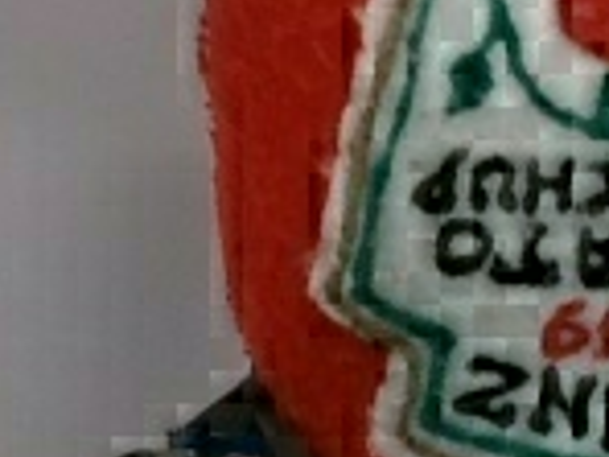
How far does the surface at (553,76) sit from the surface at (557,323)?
Best guess: 2.4 cm.

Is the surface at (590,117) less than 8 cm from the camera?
no

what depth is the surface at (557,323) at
I'd estimate 12.6 cm.

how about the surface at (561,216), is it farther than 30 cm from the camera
no

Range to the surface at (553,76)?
The surface at (553,76) sits about 12.0 cm away.

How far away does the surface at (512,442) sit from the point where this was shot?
Maybe 12.9 cm.

